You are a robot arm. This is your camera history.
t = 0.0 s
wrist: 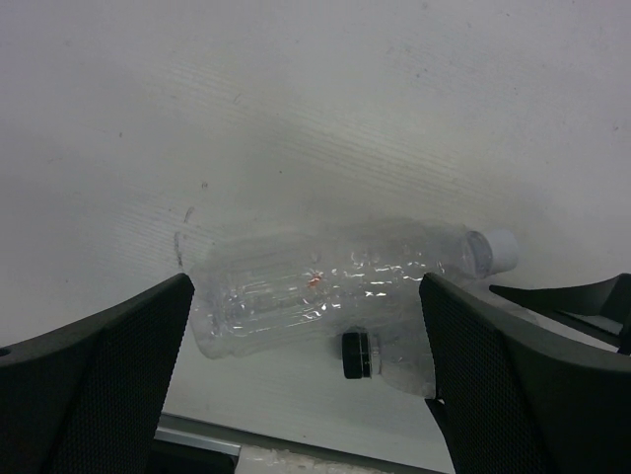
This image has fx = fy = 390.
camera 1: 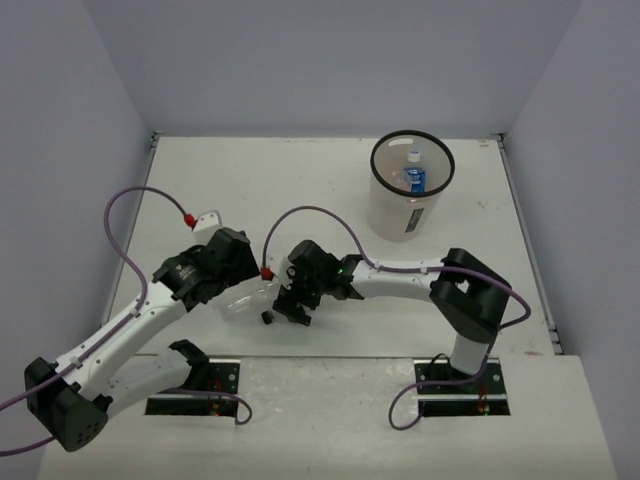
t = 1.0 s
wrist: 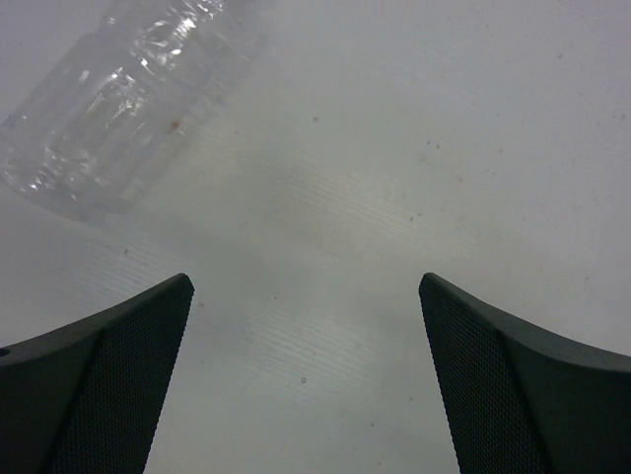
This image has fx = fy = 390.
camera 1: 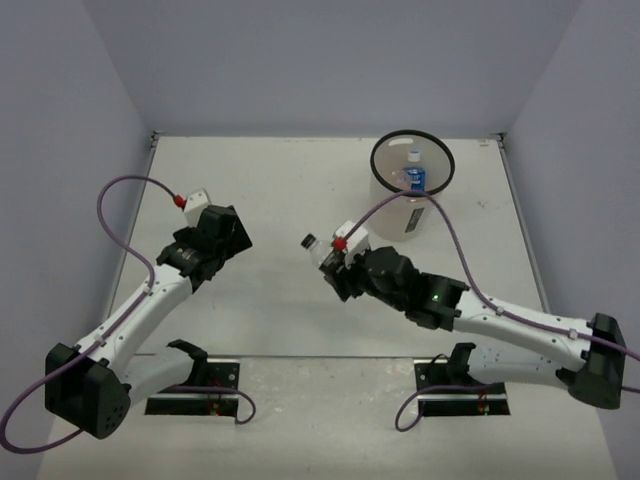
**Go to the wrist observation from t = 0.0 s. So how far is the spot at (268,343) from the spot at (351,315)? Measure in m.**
0.064 m.

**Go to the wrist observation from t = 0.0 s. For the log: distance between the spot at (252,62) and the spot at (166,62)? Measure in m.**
0.055 m.

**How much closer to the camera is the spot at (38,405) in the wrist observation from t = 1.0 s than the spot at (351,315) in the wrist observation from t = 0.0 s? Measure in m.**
0.209 m.

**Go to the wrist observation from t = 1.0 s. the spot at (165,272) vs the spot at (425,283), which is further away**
The spot at (165,272).

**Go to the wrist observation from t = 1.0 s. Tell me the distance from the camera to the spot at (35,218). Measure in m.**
0.249 m.

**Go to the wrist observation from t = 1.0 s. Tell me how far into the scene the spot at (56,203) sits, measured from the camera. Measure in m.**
0.251 m.

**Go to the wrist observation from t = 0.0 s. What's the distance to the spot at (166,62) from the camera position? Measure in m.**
0.244 m.

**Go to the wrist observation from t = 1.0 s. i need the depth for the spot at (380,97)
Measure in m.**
0.283 m.

